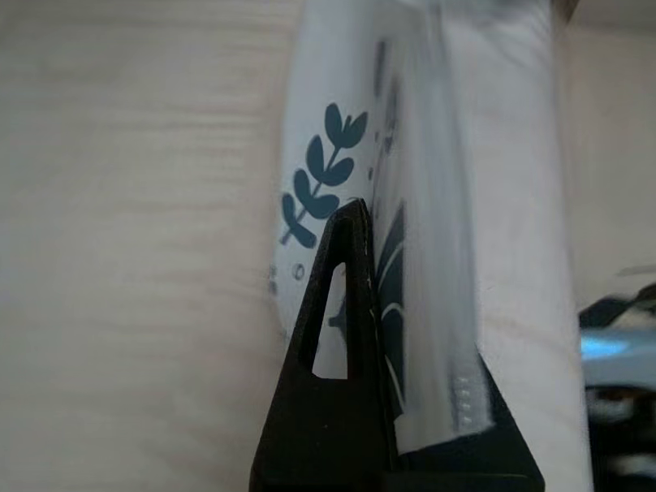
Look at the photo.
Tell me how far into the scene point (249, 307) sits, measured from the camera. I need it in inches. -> ~6.9 in
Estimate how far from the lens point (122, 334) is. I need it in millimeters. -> ~171 mm
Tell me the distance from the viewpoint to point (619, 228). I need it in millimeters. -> ~1117 mm
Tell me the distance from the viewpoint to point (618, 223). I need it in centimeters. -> ~112.1 cm
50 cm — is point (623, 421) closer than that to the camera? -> no
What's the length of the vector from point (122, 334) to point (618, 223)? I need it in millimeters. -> ~1174 mm
